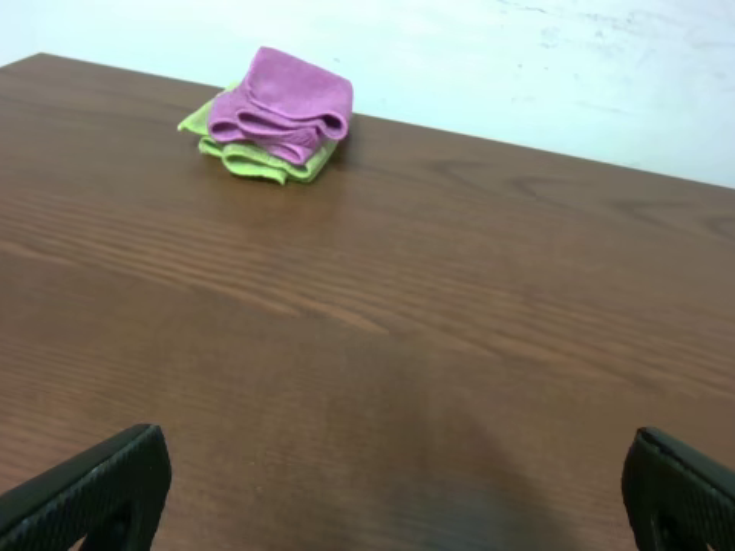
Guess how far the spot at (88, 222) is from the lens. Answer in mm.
388 mm
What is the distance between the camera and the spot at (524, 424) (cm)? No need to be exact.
28 cm
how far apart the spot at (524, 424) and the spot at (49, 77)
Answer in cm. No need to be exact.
64 cm
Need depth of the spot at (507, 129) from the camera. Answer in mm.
600 mm
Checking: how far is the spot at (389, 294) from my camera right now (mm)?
358 mm
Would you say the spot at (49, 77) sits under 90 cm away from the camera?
yes
